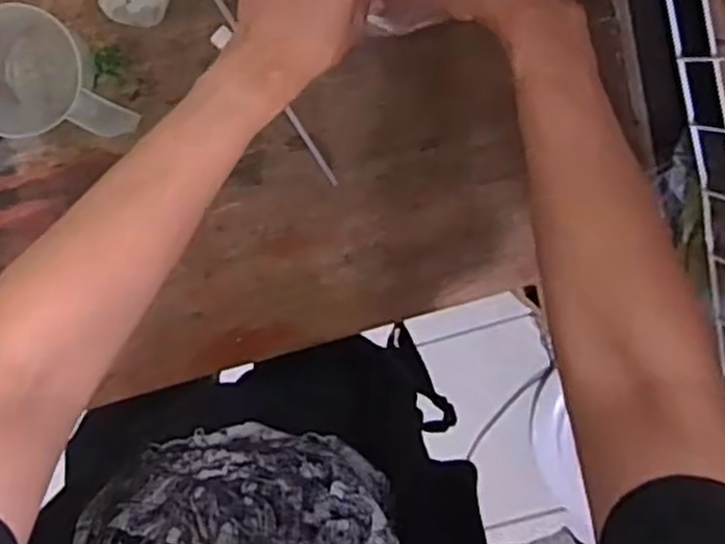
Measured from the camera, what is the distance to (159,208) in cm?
41.4

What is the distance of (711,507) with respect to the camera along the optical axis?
0.390m

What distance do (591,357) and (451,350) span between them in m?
1.075

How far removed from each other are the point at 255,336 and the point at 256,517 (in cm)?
26.7

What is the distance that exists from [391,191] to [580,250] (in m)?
0.260

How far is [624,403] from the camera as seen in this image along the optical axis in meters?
0.441

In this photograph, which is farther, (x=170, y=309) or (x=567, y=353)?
(x=170, y=309)

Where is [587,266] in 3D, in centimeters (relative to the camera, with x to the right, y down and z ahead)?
(12.3, -0.6, 47.1)

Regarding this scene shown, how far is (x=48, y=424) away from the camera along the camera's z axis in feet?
1.228

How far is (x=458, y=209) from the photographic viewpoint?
27.80 inches

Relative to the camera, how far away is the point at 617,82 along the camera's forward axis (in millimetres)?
809

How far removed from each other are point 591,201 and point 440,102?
0.815ft

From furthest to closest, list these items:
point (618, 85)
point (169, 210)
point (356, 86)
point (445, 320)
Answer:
point (445, 320)
point (618, 85)
point (356, 86)
point (169, 210)

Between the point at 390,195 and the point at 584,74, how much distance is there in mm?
251

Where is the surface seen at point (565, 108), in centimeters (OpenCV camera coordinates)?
(11.9, -10.1, 48.5)

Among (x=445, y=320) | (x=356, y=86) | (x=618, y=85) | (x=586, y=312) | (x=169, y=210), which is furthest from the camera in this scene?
(x=445, y=320)

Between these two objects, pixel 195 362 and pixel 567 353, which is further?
pixel 195 362

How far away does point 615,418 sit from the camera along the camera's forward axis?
443 mm

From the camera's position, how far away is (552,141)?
0.489 meters

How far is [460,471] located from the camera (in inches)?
27.85

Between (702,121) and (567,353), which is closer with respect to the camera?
(567,353)

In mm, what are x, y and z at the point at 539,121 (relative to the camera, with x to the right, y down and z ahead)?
(106, -96, 493)

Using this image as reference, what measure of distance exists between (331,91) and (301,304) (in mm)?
197
